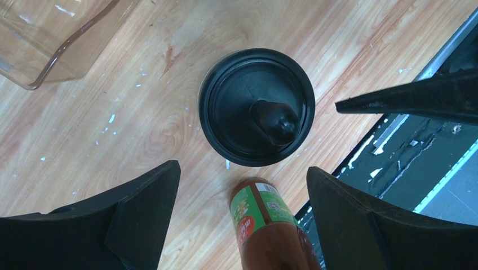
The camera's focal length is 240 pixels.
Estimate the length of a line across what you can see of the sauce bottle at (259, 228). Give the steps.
Physical size ≈ 4.8 cm
Endpoints: (236, 234), (296, 221)
Size in the image = √((296 − 236)² + (234 − 221)²) = 61 px
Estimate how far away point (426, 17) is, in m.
0.24
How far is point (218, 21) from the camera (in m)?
0.21
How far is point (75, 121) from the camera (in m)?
0.21
